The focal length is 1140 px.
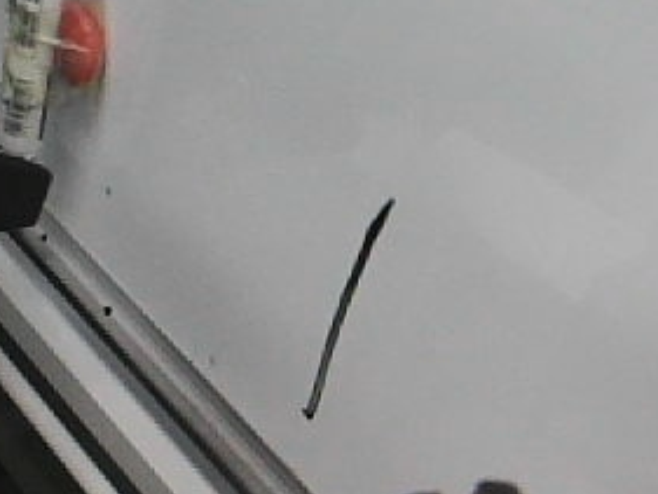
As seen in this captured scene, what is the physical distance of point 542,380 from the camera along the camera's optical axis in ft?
0.92

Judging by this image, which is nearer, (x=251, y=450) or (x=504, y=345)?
(x=504, y=345)

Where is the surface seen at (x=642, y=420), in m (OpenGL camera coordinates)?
(0.072, -0.040, -0.258)

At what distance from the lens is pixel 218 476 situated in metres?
0.41

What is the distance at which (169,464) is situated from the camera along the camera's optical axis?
1.436ft

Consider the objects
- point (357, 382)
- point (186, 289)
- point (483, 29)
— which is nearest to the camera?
point (483, 29)

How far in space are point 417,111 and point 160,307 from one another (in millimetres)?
157

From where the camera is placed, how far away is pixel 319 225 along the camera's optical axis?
1.086 feet

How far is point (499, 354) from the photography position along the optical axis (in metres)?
0.29

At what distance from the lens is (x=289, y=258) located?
1.138 ft

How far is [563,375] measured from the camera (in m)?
0.27

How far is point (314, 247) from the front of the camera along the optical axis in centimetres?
33.5

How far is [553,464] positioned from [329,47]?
12.5cm

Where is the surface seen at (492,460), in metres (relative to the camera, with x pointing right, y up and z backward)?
(0.043, -0.057, -0.301)

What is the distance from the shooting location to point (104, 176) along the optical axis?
1.376ft

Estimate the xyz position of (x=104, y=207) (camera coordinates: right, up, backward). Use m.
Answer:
(-0.080, 0.014, -0.425)

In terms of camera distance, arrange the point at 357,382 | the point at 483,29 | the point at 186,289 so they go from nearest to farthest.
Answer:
the point at 483,29, the point at 357,382, the point at 186,289

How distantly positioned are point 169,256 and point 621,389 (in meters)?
0.19

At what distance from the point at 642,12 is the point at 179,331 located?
0.22 m

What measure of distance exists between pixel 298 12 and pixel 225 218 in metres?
0.08

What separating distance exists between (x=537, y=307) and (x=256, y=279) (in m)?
0.11

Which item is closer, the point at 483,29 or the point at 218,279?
the point at 483,29

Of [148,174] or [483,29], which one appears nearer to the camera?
[483,29]
